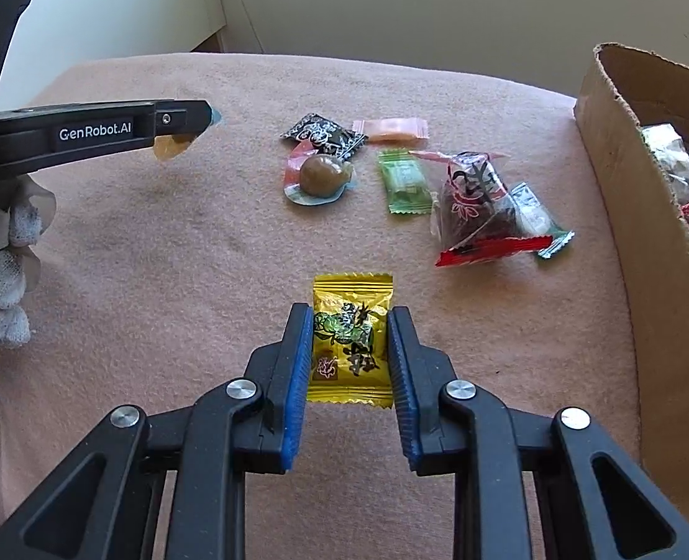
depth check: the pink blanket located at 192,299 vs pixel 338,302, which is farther The pink blanket located at 192,299.
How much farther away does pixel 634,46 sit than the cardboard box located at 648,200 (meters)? 0.30m.
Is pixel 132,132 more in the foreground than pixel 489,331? Yes.
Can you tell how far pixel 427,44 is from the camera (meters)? 0.57m.
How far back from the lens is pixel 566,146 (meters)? 0.21m.
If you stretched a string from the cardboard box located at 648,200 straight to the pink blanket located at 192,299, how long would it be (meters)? 0.21m.
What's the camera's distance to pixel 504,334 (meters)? 0.15m.
